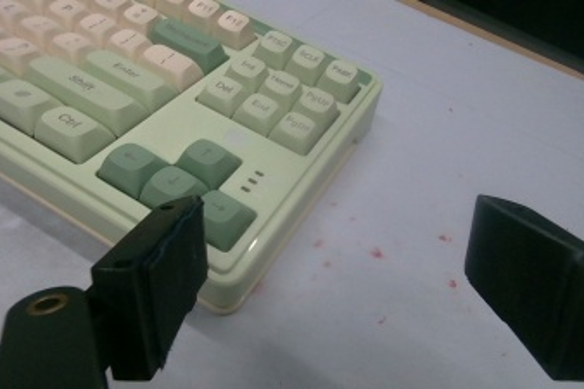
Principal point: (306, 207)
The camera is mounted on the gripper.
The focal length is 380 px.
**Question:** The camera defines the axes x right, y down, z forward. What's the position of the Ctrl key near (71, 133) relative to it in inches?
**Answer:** (-3.4, -1.1, 5.4)

